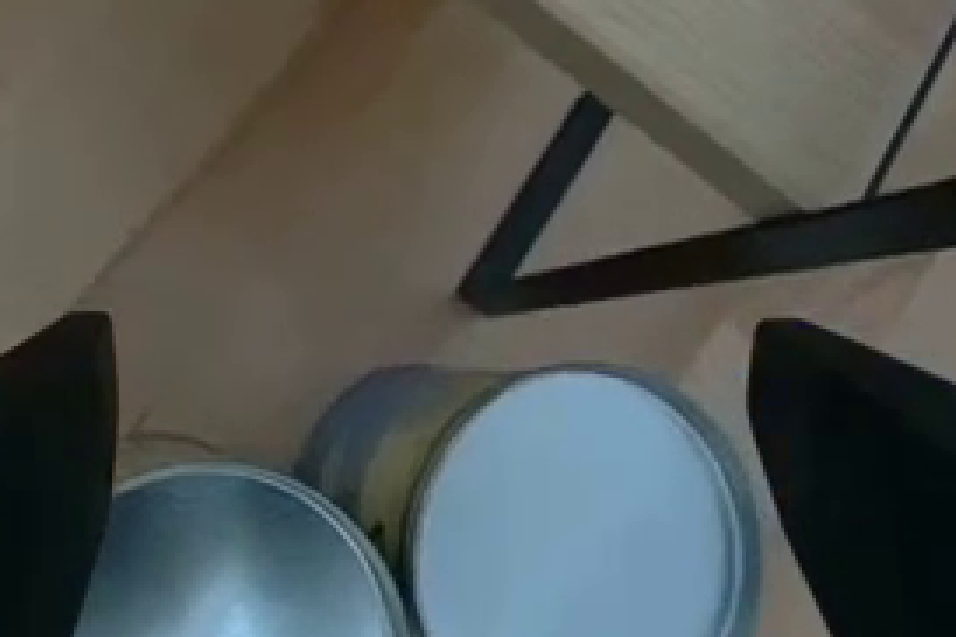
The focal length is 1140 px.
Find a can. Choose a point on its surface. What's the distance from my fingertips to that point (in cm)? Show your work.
Where the fingertips would meet: at (455, 376), depth ≈ 11.0 cm
Can: at (541, 488), depth ≈ 20.0 cm
Ahead = object depth - fingertip depth = 20.0 - 11.0 = 9.0 cm
Right of the fingertips ≈ 2.4 cm
Down from the fingertips ≈ 3.6 cm
Total distance = √(ahead² + right² + down²) = √(9.0² + 2.4² + 3.6²) = 10.0 cm
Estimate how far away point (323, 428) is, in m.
0.279
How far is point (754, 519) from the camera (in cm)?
21.2
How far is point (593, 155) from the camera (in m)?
0.320
